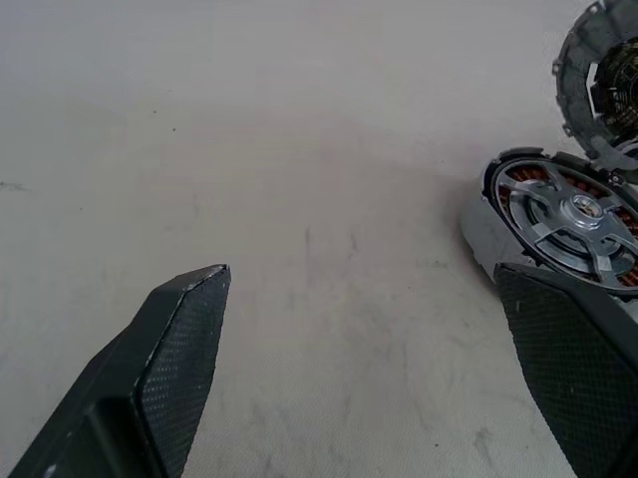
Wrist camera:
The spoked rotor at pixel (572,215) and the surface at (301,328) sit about 11.8 cm from each other.
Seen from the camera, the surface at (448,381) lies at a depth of 13.3 cm.
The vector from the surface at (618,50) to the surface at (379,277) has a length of 12.7 cm.
